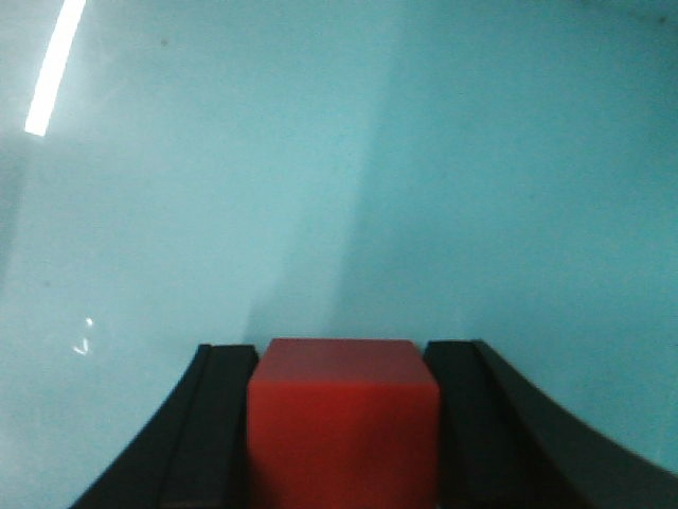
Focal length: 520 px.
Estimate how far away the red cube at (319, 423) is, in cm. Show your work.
Real size ≈ 3.3 cm
Endpoints: (248, 423), (439, 423)
Apparent size = 439 - 248 = 191 px
Distance = focal length · real size / apparent size = 520 · 3.3 / 191 = 9.0 cm
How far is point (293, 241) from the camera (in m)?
0.140
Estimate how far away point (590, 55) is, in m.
0.141
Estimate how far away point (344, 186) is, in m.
0.141
